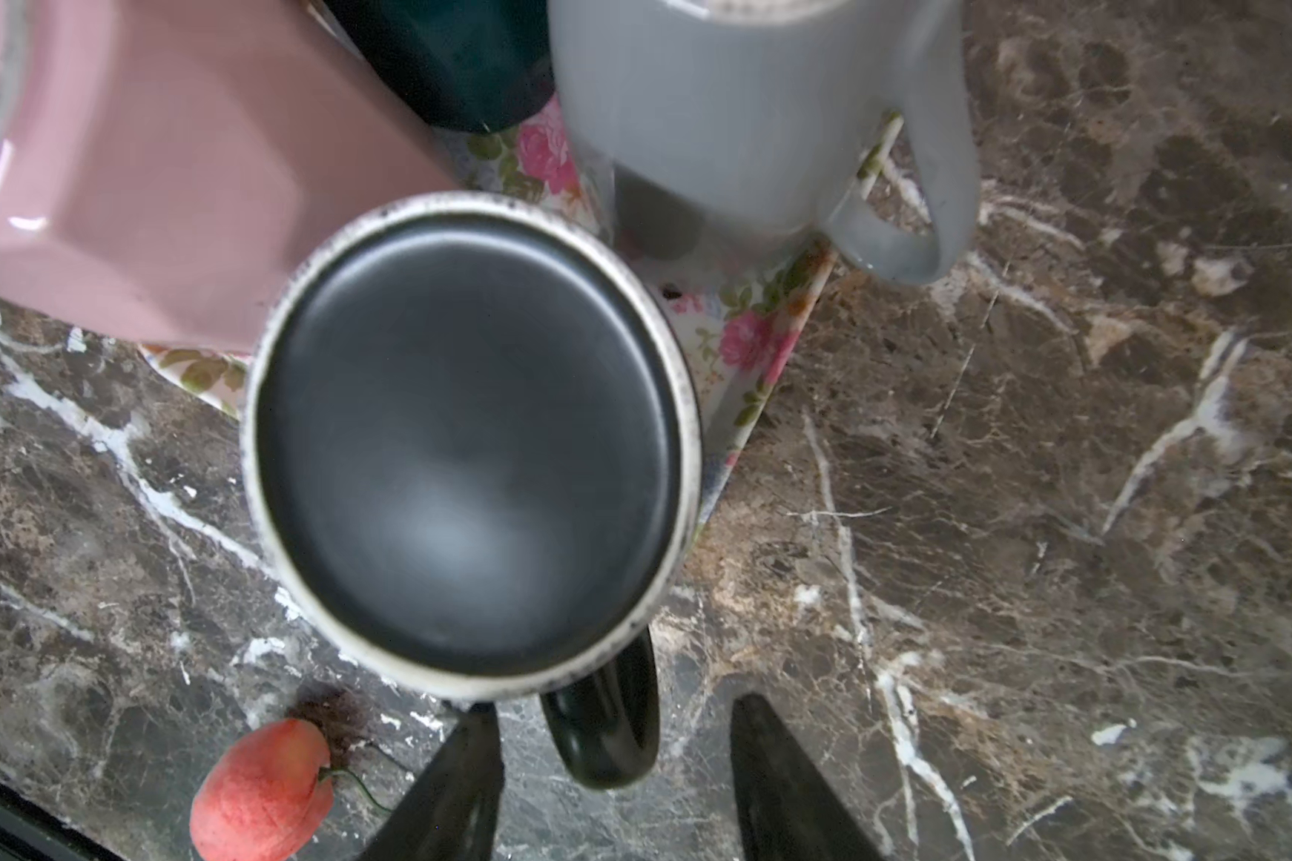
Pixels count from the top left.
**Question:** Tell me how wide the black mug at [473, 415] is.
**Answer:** Roughly 7.9 centimeters.

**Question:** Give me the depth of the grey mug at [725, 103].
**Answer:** About 7.7 centimeters from the camera.

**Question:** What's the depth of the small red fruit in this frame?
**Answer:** About 16.7 centimeters.

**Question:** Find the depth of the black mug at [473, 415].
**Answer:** The depth is 8.3 centimeters.

